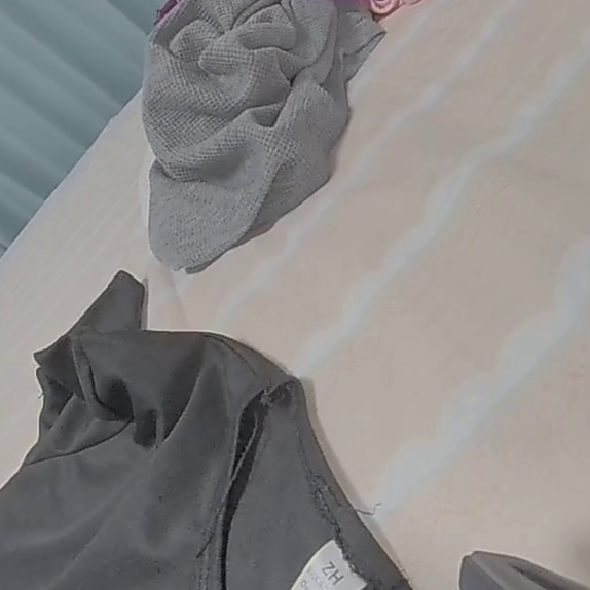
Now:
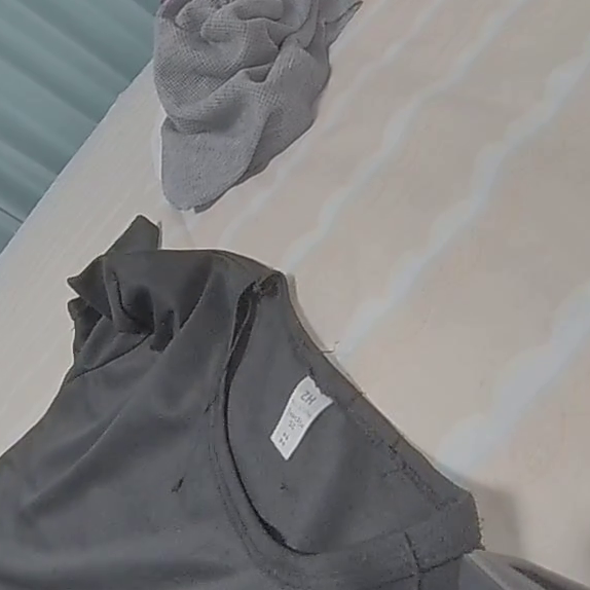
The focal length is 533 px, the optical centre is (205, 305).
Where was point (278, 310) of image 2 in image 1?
[292, 431]
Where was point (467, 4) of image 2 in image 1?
[524, 42]
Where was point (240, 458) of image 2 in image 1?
out of view
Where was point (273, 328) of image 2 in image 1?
[286, 455]
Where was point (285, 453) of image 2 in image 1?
out of view
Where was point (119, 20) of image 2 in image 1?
[111, 39]
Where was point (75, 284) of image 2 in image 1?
[41, 359]
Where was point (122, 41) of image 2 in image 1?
[114, 62]
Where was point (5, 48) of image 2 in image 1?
out of view
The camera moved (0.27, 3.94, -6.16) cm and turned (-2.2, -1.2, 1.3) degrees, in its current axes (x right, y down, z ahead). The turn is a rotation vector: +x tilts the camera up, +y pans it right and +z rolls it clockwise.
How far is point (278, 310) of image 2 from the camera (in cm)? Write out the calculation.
In image 1: (292, 431)
Lens distortion: small
Without the rotation = (292, 431) rotated by (2.2, 1.2, -1.3) degrees = (305, 408)
Parallax in y = 408 - 310 = 98 px
Pixels from centre = 408 - 305 = 103 px
Depth = (focal length * move down - pixels from centre * move ahead) / parallax = (533 * 3.94 - 103 * (-6.16)) / 98 = (2100.02 - (-634.48)) / 98 = 2734.5 / 98 = 27.9 cm
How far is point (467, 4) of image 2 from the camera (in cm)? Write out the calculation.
In image 1: (524, 42)
Lens distortion: too large to triangulate
Depth by eye ≈ 28.3 cm
